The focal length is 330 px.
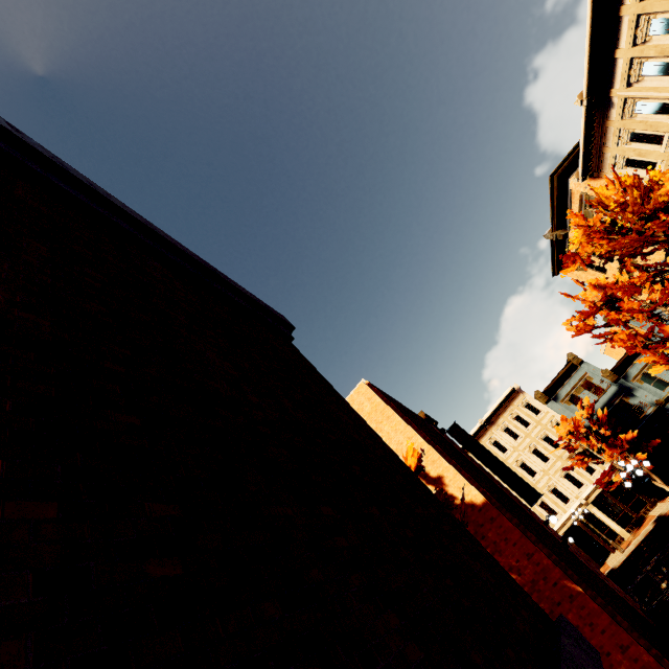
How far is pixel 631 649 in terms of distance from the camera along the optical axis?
25.3 ft

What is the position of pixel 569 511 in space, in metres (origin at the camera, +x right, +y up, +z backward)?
(20.17, -15.23, -28.75)

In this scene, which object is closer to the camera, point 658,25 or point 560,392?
point 658,25

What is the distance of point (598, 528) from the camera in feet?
90.4

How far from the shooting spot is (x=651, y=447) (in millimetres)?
26203

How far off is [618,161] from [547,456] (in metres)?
25.0

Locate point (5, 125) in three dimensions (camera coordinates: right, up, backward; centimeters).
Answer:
(-379, 240, -386)

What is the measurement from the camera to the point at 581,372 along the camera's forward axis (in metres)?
32.2

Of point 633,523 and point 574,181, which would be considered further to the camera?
point 633,523

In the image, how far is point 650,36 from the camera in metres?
13.2

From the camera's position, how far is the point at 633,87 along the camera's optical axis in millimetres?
14922

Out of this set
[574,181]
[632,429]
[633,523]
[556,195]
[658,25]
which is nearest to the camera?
[658,25]

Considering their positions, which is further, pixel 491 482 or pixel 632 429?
pixel 632 429

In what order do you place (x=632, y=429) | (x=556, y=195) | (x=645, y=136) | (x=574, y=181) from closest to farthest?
(x=645, y=136)
(x=574, y=181)
(x=556, y=195)
(x=632, y=429)

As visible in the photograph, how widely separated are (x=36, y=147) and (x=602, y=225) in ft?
52.2

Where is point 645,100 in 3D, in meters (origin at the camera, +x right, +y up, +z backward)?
(14.00, 10.51, -15.05)

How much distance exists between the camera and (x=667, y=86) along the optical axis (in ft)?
46.3

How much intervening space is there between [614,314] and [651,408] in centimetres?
1527

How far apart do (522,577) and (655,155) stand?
2018cm

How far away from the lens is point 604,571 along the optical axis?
2500cm

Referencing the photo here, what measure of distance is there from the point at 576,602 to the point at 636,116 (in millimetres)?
20320

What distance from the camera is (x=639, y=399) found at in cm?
2920

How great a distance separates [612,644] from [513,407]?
94.5 ft
